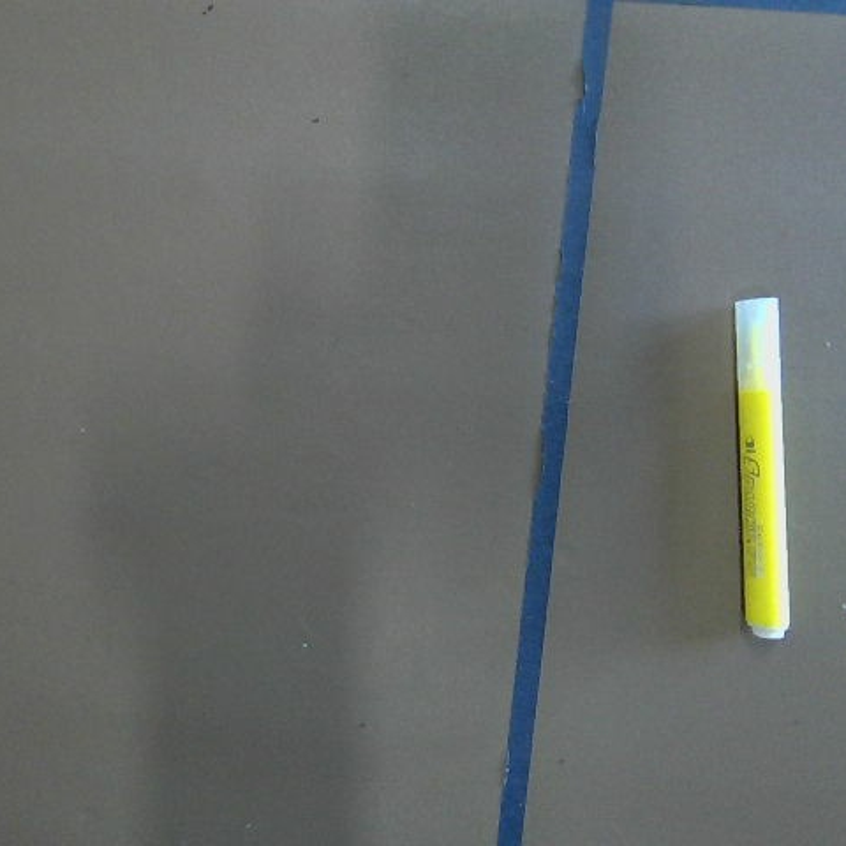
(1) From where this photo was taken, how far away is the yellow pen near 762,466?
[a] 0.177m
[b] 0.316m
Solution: b
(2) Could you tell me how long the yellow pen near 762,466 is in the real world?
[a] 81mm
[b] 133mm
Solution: b
